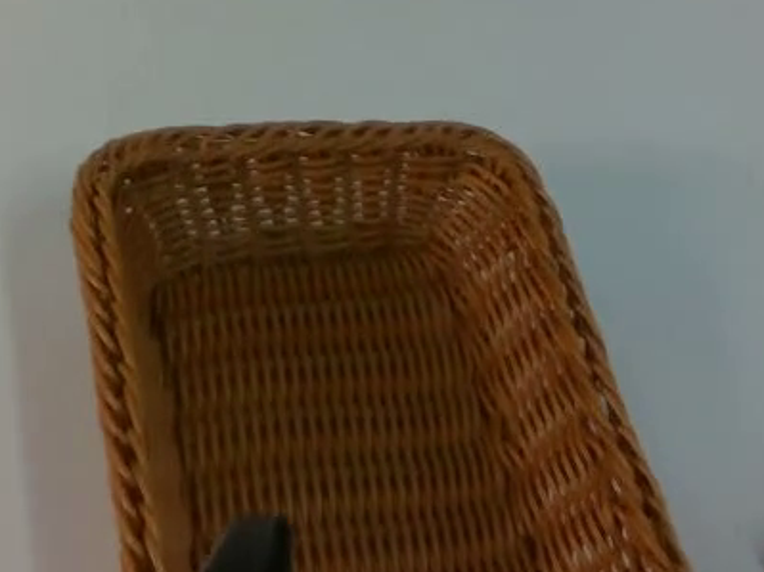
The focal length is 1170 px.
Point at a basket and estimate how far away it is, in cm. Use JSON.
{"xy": [341, 324], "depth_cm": 49.1}
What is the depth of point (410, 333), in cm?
49.4
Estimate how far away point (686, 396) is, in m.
0.520
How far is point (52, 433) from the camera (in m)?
0.450
